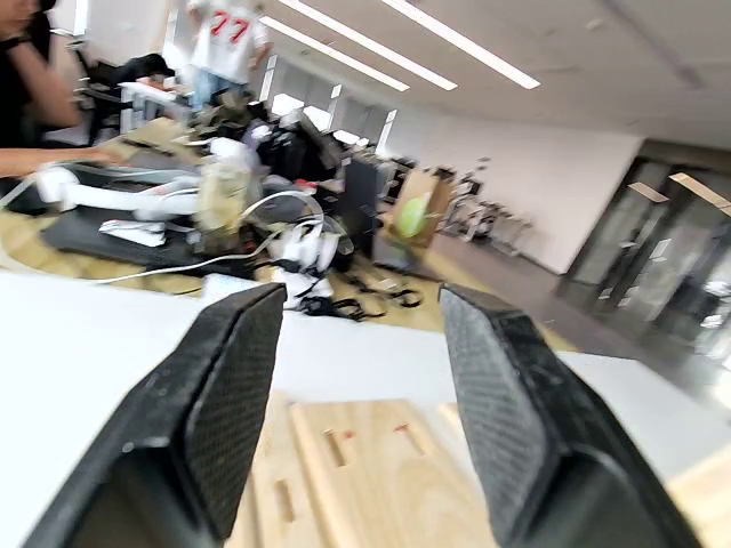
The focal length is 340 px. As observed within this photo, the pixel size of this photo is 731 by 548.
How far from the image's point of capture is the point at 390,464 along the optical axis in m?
0.303

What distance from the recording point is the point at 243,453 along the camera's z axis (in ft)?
0.233

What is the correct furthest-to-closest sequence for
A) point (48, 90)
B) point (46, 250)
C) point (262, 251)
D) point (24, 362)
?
point (48, 90)
point (262, 251)
point (46, 250)
point (24, 362)

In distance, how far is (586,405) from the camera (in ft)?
0.179

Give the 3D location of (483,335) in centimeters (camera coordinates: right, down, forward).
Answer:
(2.4, 1.0, 6.9)

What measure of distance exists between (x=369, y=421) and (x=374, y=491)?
74mm

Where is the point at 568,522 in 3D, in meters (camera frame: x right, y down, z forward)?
(0.031, 0.037, 0.053)

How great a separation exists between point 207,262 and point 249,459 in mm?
535

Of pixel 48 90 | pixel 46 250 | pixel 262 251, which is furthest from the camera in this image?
pixel 48 90

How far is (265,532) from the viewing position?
0.744 feet

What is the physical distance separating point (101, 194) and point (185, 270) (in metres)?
0.182

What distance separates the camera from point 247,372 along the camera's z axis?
0.236ft

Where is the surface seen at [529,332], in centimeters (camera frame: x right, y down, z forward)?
(3.2, 0.9, 6.6)

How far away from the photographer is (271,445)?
0.286 m

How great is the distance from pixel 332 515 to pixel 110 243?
0.495 m

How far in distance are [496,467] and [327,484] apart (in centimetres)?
24.4

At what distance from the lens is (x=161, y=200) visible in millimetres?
580

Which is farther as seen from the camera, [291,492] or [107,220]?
[107,220]

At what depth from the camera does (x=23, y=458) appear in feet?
0.768

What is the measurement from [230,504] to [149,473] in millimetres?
21

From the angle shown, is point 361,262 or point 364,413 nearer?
point 364,413

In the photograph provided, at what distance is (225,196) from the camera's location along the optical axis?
0.532 metres

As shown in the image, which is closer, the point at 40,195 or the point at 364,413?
the point at 364,413
